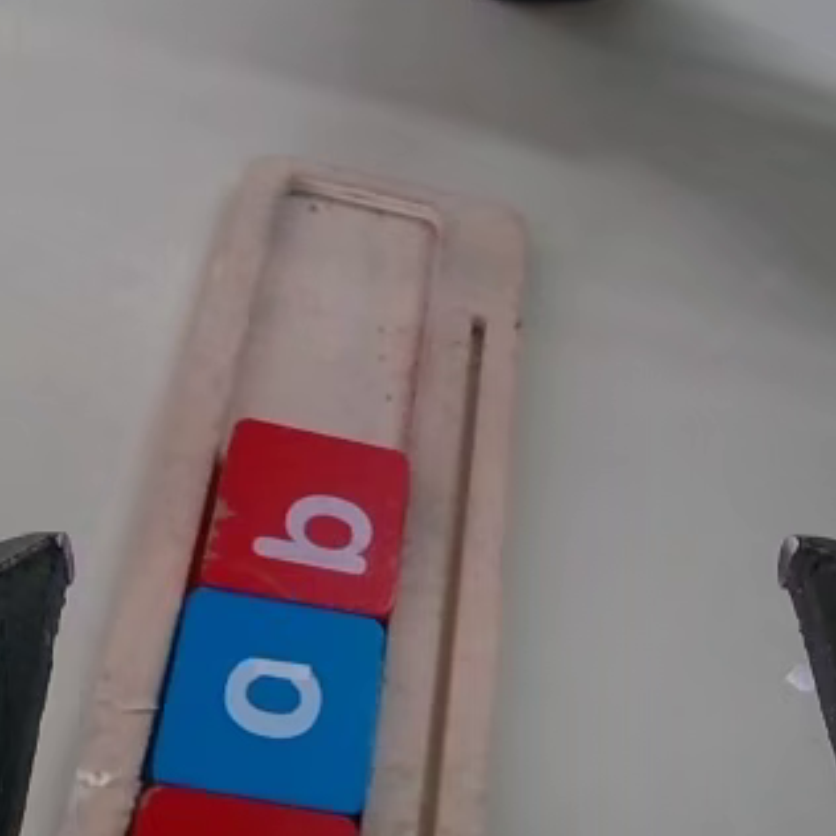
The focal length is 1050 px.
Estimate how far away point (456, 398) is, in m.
0.186
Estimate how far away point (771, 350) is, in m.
0.206
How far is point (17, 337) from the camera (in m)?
0.184
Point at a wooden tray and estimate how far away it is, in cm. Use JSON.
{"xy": [472, 652], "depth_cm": 16.1}
